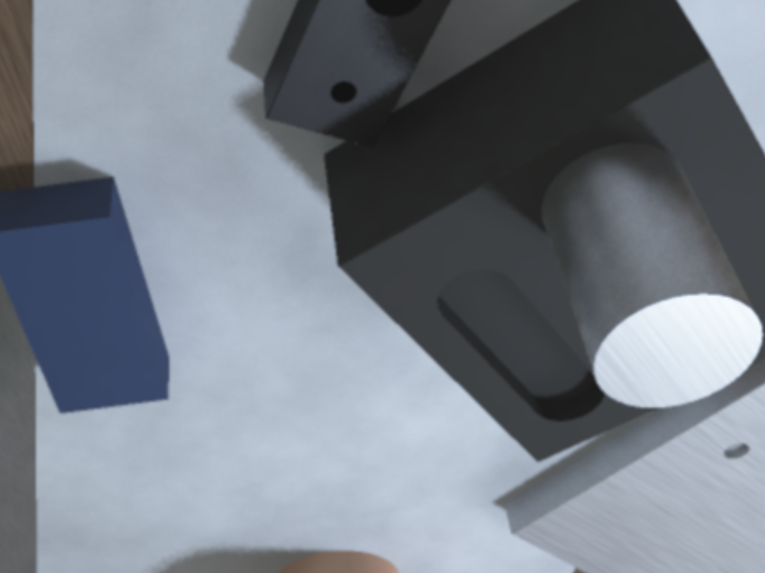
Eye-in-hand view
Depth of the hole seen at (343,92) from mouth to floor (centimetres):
0.9
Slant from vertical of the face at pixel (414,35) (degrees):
90
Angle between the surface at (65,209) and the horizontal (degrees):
90
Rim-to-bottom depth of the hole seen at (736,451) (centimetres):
0.4
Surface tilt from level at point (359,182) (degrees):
90
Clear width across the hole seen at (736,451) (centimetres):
1.1
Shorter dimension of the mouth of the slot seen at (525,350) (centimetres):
2.4
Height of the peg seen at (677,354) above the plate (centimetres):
5.8
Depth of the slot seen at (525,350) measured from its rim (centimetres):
0.9
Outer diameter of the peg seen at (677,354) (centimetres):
4.1
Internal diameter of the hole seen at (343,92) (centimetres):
0.8
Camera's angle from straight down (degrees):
45
